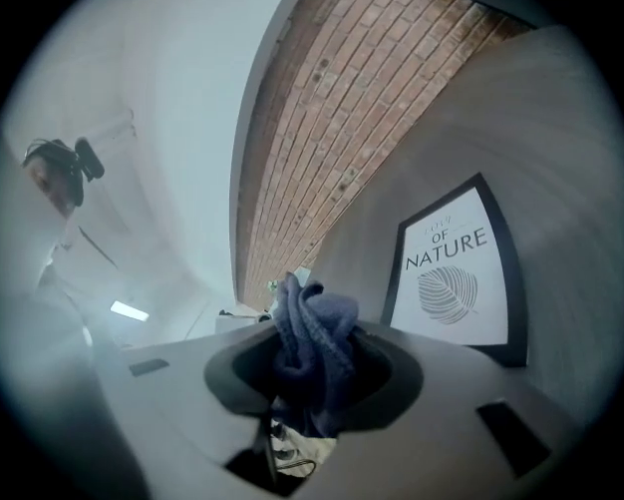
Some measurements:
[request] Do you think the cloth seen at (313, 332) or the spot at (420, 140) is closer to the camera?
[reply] cloth seen at (313, 332)
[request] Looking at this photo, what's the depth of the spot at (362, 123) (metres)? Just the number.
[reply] 0.500
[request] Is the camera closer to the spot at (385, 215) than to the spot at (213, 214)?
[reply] Yep.
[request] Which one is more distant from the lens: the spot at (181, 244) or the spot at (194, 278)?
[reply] spot at (194, 278)
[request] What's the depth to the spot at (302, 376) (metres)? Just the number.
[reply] 0.071
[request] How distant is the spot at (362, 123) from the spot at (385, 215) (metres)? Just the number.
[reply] 0.469
